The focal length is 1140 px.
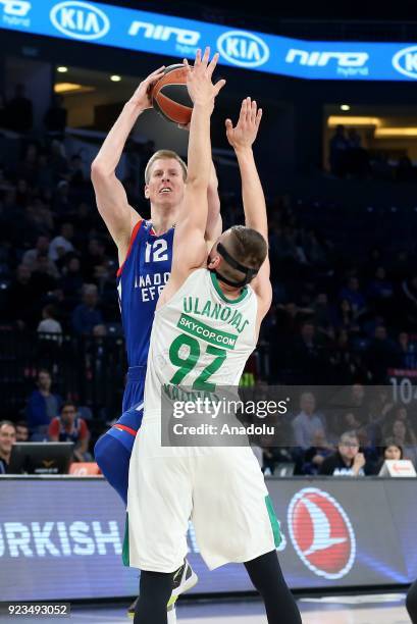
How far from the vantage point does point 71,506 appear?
8773mm

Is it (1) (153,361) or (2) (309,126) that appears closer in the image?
(1) (153,361)

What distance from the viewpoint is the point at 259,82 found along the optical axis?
27.4 m

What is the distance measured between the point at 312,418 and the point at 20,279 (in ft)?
15.1

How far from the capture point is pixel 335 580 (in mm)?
9547

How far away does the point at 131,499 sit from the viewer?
4.64 metres

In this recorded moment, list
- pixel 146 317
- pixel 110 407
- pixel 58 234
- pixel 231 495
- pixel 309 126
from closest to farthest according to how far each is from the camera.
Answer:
pixel 231 495 → pixel 146 317 → pixel 110 407 → pixel 58 234 → pixel 309 126

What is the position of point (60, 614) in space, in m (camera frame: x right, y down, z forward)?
(-1.05, 2.15, 8.12)

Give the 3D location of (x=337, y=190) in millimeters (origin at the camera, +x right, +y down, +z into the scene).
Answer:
(3017, -2839, 26531)

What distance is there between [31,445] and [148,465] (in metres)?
5.13

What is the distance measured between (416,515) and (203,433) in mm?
6126

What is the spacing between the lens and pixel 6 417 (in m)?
14.3

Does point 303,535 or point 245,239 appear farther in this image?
point 303,535

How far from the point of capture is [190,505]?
4.61m

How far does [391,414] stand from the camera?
591 inches

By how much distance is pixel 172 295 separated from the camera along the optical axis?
4672 mm

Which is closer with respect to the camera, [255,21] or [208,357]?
[208,357]

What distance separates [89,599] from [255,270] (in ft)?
15.4

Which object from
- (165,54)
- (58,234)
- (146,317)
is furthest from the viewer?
(165,54)

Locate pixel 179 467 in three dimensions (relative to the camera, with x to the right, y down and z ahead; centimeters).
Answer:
(-11, 62, 454)

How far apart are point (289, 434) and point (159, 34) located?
12.4 metres

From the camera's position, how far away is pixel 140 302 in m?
5.72

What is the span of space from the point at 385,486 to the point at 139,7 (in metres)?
15.6
